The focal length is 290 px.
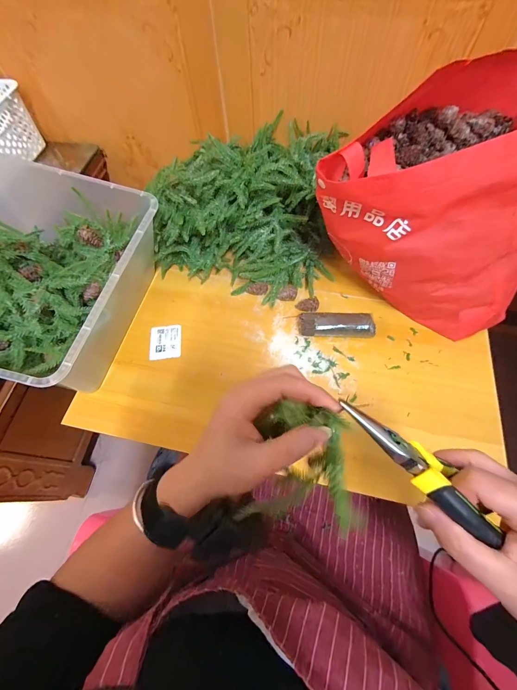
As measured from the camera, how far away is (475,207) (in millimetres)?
324

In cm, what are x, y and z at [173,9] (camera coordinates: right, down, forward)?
(-13.5, -53.3, 45.8)

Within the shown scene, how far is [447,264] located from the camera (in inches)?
14.59

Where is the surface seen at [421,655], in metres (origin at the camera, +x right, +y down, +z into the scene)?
(0.179, 0.341, 0.317)

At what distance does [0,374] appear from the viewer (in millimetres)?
291

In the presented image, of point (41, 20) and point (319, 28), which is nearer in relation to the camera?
point (319, 28)

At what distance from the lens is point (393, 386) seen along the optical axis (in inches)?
16.39

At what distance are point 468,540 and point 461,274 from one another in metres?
0.330

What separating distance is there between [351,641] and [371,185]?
0.401 metres

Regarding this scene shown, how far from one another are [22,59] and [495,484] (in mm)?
968

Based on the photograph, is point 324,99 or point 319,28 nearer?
point 319,28

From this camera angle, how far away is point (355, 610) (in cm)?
34.0

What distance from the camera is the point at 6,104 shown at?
583 millimetres

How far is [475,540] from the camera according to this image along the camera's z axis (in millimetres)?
172

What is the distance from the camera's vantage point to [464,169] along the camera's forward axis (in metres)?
0.289

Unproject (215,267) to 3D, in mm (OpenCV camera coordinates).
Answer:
(-79, -141, 523)

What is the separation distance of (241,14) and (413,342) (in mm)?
574

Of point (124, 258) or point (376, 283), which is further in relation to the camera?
point (376, 283)

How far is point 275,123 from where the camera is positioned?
1.843ft

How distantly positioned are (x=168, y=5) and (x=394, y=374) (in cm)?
67.3

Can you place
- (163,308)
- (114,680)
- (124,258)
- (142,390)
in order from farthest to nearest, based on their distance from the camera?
(163,308) → (142,390) → (124,258) → (114,680)

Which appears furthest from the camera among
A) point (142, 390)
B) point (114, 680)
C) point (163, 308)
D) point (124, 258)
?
point (163, 308)

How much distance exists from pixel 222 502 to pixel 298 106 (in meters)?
0.653
